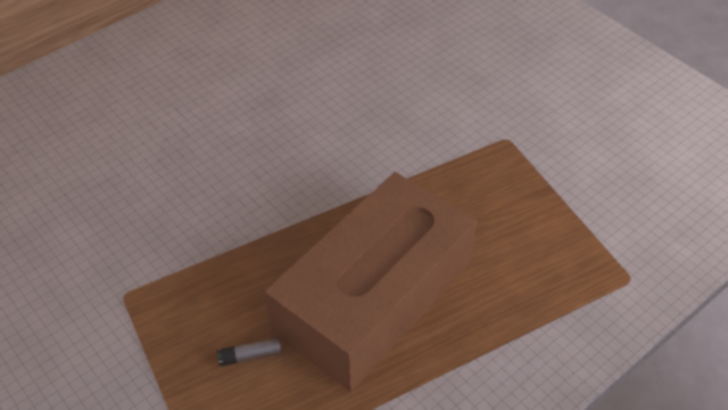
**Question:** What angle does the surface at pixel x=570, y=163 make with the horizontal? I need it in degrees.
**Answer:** 0°

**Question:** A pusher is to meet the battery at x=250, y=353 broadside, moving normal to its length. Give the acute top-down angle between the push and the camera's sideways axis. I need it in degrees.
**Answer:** 77°

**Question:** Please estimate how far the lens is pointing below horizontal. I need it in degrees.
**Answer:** 50°

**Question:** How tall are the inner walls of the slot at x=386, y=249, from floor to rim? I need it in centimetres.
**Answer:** 0.9 centimeters

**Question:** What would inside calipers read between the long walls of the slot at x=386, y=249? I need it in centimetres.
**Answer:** 3.7 centimeters

